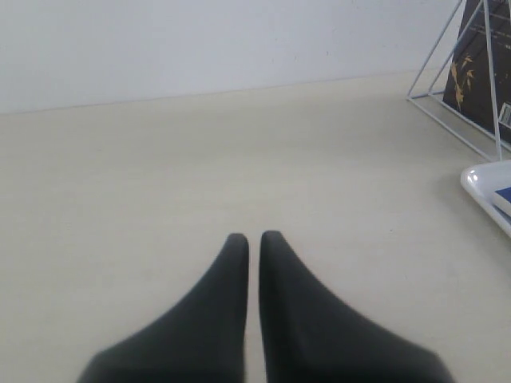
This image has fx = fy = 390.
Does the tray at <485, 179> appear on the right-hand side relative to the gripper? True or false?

True.

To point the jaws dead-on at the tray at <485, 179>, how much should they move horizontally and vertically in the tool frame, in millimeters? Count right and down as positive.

234, 75

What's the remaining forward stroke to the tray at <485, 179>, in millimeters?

277

